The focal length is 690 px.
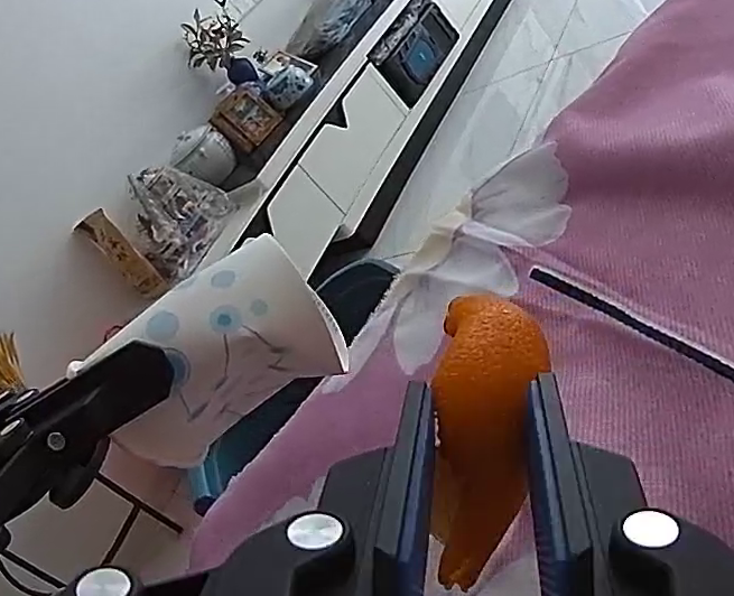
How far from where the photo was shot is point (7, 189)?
1692 mm

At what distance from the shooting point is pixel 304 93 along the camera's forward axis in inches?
81.83

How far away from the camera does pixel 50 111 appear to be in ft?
5.854

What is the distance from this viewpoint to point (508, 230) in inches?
11.09

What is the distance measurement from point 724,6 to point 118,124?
1917mm

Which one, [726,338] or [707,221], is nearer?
[726,338]

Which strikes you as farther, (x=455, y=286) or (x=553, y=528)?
(x=455, y=286)

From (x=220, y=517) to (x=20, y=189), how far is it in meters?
1.724

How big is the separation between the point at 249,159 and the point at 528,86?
35.78 inches

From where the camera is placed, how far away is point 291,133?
193.0cm

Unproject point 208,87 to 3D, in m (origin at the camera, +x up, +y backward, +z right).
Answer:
(0.667, -2.138, -0.530)

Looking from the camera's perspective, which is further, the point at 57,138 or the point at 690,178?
the point at 57,138

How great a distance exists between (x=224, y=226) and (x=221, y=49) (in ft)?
2.170

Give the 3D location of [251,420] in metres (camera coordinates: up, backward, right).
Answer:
(-0.088, -0.489, -0.084)

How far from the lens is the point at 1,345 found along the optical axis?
1.499 m

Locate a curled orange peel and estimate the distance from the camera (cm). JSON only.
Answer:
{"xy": [489, 353], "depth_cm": 12.9}

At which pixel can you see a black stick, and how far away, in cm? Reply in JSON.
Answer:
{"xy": [662, 342], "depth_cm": 19.2}

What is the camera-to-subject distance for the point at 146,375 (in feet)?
0.639

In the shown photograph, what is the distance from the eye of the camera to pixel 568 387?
211 millimetres
